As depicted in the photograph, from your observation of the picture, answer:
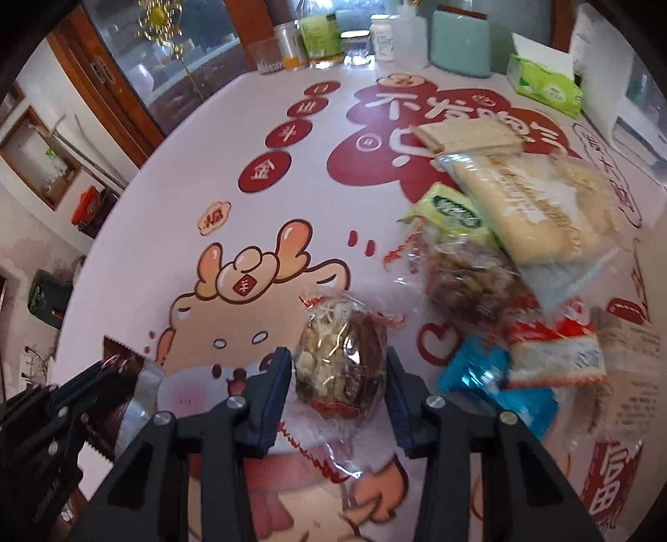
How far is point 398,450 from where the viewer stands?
11.7cm

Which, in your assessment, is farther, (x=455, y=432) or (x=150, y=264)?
(x=150, y=264)

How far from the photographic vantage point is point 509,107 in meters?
0.226

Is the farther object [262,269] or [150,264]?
[150,264]

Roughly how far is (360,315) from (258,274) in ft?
0.336

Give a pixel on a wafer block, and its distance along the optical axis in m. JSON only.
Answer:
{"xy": [467, 135], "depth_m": 0.187}

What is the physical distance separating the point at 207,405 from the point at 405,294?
151 millimetres

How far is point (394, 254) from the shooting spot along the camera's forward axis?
0.542 feet

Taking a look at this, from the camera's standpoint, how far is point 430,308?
146 millimetres

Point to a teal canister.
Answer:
(460, 41)

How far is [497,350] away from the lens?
11.2 cm

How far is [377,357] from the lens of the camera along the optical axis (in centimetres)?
9.4

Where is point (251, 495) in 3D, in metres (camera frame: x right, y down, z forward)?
(-0.053, 0.133, 0.116)

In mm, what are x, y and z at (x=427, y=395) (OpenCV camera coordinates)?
(33, 39, 81)

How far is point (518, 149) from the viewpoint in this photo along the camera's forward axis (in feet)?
0.592

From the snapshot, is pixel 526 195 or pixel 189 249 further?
pixel 189 249

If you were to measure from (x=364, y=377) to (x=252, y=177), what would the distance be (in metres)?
0.216

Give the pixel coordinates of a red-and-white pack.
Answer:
(558,354)

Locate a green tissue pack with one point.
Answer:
(546, 85)

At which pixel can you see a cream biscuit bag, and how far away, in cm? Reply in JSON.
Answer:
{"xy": [533, 208], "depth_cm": 11.2}

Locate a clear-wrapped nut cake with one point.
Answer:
(339, 358)

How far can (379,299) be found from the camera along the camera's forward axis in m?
0.155

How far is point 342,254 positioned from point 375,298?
0.039 m
